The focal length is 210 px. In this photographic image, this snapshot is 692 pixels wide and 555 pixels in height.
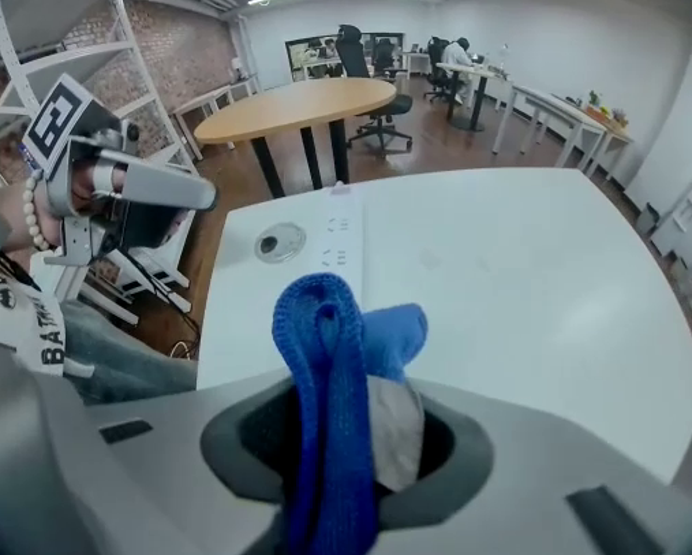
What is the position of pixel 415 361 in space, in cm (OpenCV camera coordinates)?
(5.8, 7.0, 16.1)

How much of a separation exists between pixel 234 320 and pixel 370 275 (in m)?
0.148

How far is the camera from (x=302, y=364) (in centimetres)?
7.4

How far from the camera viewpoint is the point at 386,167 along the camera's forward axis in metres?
1.645

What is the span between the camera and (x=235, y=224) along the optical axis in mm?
273

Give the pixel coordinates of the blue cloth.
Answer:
(326, 368)

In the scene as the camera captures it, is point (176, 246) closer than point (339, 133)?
No

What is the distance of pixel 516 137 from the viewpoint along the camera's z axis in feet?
6.206

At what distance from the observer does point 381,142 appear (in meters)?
1.754

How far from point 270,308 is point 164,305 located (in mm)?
1481

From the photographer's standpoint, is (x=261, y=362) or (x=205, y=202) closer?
(x=205, y=202)

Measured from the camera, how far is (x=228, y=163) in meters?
2.071

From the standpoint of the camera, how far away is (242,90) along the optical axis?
9.151ft

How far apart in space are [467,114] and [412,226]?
3.620 metres

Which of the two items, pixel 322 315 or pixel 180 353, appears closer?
pixel 322 315

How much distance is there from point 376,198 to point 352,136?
2.294 metres

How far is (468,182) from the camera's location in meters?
0.281

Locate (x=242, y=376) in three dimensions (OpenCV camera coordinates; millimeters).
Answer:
(-93, 90, 166)
